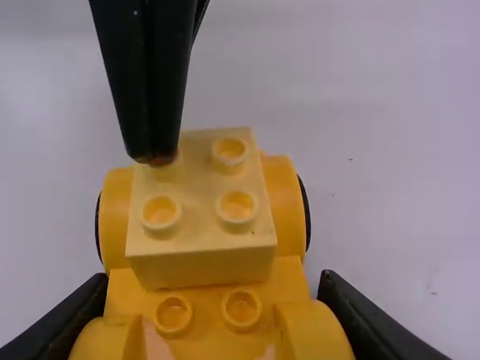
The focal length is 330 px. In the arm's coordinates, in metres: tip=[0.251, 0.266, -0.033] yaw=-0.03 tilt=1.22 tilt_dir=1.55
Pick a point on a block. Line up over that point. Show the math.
Block: at (201, 261)
Going straight down, the gripper lands at: (214, 291)
Error right in the image ≈ -0.002 m
Error up in the image ≈ -0.003 m
Image right, in the arm's axes = (cos(yaw), sin(yaw)) = (cos(-0.03), sin(-0.03)) = (1.000, -0.030)
Image up, in the arm's axes = (-sin(yaw), cos(yaw)) = (0.030, 1.000)
Move = error right × image right + error up × image up = -0.002 × (1.000, -0.030) + (-0.003) × (0.030, 1.000) = (-0.002, -0.003) m
Goal = tip + move = (0.251, 0.266) + (-0.002, -0.003) = (0.249, 0.263) m
Distance to move = √((-0.002)² + (-0.003)²) = 0.004 m
Lined up before moving (within 0.02 m)? 0.004 < 0.02, so yes
